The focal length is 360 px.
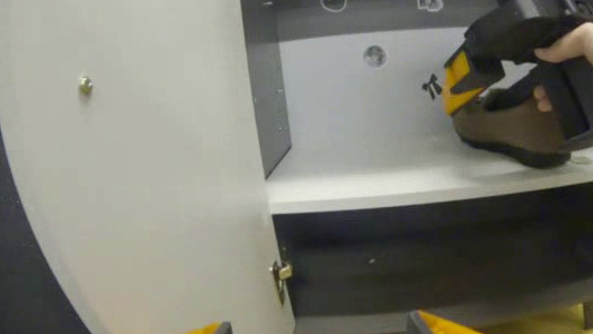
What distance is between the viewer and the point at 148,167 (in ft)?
0.592

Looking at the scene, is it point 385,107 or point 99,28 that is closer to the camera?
point 99,28

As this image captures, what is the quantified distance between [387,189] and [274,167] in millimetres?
188

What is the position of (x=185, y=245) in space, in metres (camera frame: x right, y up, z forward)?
(-0.070, -0.057, 0.212)

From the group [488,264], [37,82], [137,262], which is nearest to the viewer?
[37,82]

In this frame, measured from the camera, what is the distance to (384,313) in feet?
1.435

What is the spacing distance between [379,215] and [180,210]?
0.497 metres

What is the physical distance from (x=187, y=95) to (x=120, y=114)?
0.073 metres

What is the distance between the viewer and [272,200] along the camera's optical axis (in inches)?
14.88

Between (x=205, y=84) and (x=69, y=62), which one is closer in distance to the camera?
(x=69, y=62)

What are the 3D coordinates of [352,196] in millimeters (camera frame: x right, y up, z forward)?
(57, -35, 362)

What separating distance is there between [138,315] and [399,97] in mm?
559

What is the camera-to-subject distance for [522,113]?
1.113 feet

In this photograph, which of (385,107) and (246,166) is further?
(385,107)

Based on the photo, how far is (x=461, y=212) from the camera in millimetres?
634

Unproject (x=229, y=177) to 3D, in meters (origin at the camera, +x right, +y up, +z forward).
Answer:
(-0.055, -0.010, 0.288)

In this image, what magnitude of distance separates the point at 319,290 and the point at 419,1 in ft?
1.886

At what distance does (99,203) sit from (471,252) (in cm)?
56.7

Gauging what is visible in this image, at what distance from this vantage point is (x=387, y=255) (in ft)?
1.911

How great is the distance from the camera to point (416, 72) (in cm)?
58.0

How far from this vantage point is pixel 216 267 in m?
0.252

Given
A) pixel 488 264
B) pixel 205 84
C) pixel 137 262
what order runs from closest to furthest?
pixel 137 262 < pixel 205 84 < pixel 488 264

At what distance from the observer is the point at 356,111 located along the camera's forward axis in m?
0.608
